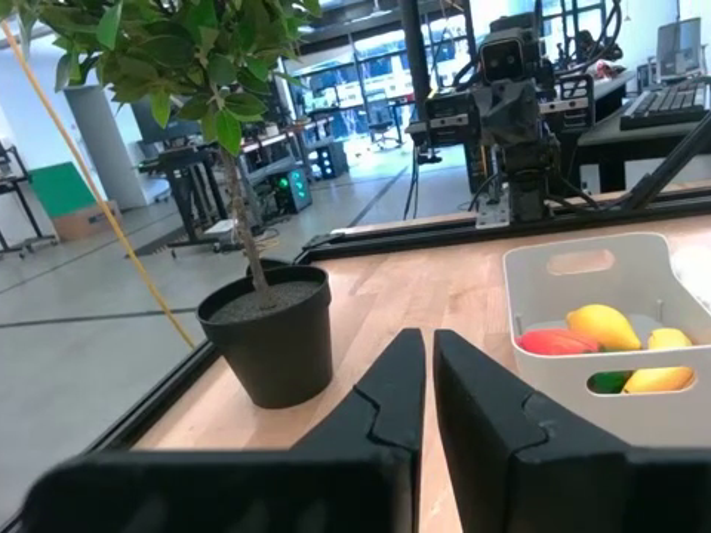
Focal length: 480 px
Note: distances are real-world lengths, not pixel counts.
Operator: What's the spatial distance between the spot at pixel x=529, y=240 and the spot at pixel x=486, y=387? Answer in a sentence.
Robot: The spot at pixel x=529, y=240 and the spot at pixel x=486, y=387 sit about 651mm from each other.
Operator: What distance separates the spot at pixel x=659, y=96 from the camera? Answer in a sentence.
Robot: Seen from the camera, the spot at pixel x=659, y=96 lies at a depth of 1053mm.
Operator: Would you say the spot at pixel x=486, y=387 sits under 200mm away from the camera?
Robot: Yes.
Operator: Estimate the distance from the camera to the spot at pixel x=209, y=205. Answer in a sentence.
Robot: The distance from the camera to the spot at pixel x=209, y=205 is 4736mm.
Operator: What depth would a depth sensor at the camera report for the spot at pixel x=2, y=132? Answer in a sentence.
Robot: The image puts the spot at pixel x=2, y=132 at a depth of 5514mm.
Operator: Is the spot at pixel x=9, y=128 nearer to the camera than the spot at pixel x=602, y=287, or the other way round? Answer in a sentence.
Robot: Comparing the spot at pixel x=602, y=287 with the spot at pixel x=9, y=128, the nearer to the camera is the spot at pixel x=602, y=287.
